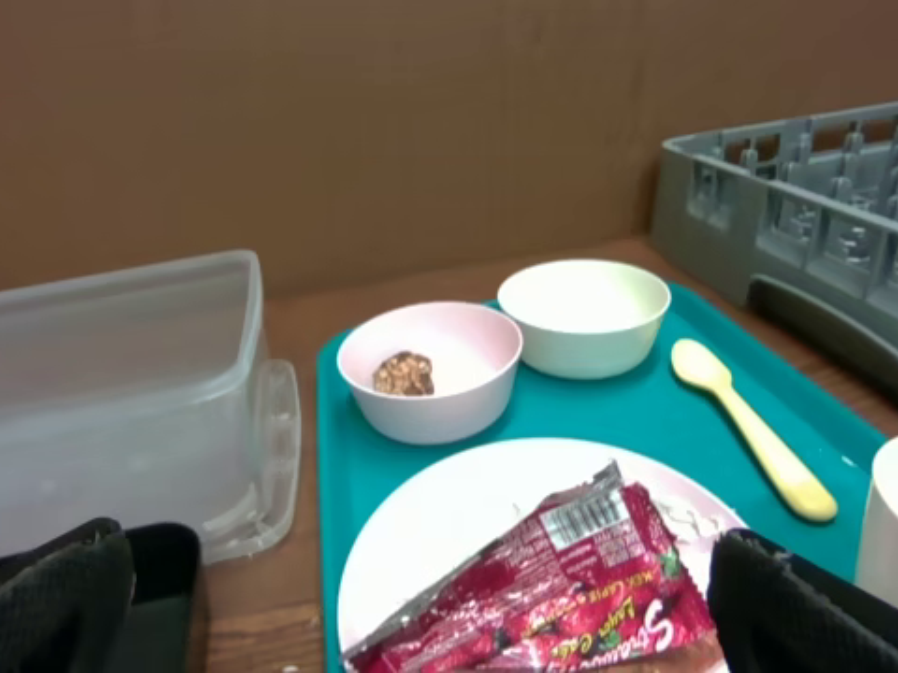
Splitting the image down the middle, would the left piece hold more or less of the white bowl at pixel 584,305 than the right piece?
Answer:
less
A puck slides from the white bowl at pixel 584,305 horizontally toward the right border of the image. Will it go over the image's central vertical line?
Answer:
no
